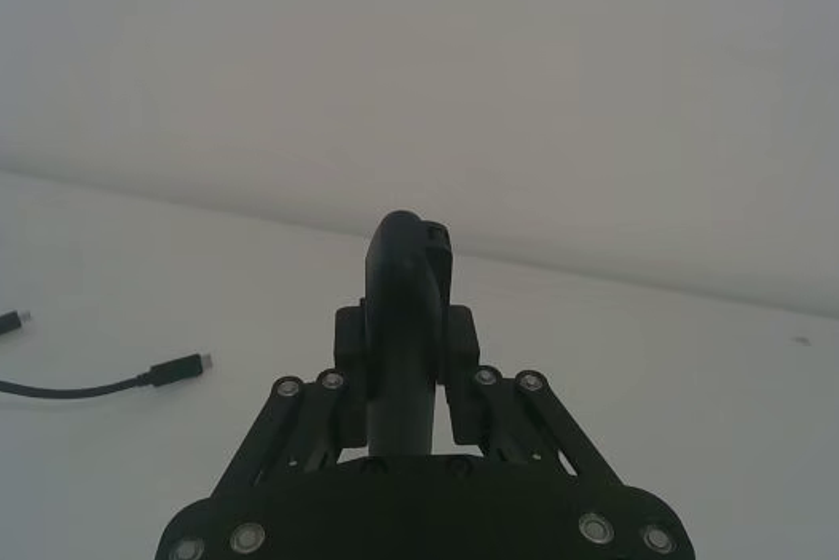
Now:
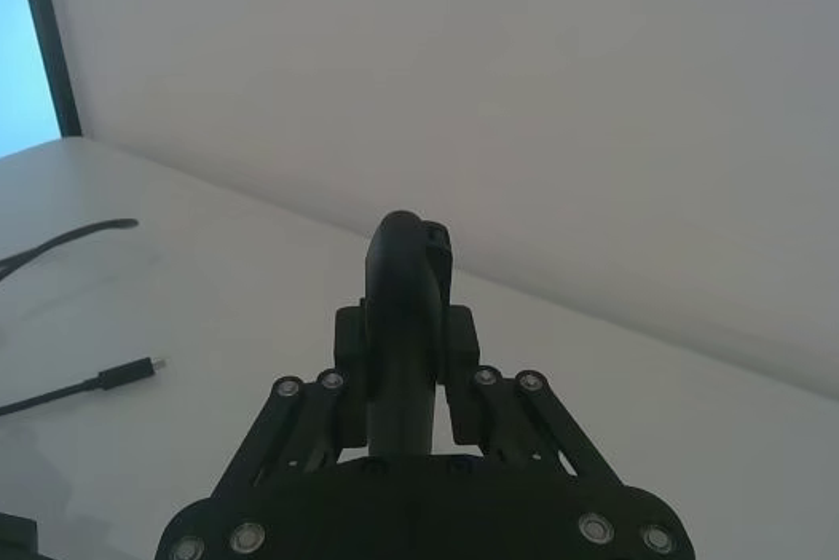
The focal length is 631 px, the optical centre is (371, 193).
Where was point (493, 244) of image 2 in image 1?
[309, 208]
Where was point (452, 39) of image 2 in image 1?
[261, 41]
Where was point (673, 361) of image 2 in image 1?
hidden
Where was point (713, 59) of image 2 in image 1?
[446, 49]
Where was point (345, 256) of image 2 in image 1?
[184, 225]
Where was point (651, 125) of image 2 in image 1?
[412, 99]
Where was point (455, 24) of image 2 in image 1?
[262, 29]
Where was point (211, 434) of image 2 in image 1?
[78, 362]
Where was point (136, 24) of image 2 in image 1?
out of view
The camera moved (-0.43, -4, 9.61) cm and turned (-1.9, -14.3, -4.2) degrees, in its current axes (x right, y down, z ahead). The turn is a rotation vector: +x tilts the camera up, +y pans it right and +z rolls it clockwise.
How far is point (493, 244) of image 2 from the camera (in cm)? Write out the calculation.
Match in image 1: (309, 208)
Lens distortion: small
Without the rotation = (309, 208) rotated by (1.9, 14.3, 4.2) degrees = (467, 188)
Parallax in y = 188 - 244 = -56 px
Pixels from centre = 188 - 193 = -5 px
Depth = (focal length * move down - pixels from centre * move ahead) / parallax = (631 * (-4) - (-5) * 9.61) / (-56) = (-2524 - (-48.05)) / (-56) = -2475.95 / (-56) = 44.2 cm
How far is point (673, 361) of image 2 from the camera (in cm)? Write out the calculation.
Match in image 1: hidden, so can't triangulate
Estimated depth: about 33.2 cm
